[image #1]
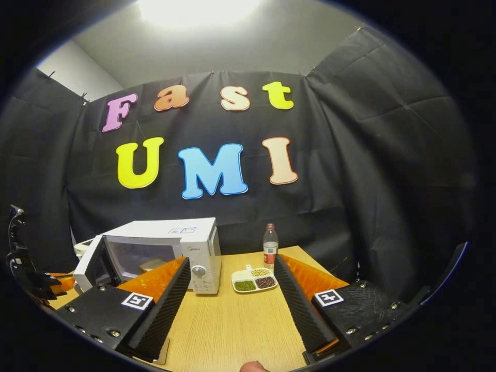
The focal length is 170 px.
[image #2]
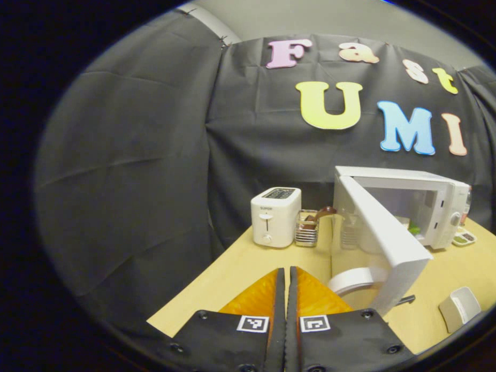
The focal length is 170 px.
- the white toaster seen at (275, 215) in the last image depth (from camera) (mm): 490
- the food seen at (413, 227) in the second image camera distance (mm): 339
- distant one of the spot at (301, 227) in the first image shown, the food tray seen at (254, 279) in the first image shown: spot at (301, 227) in the first image shown
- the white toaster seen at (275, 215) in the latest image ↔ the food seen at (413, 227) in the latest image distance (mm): 472
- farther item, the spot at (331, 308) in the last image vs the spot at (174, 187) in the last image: spot at (174, 187) in the last image
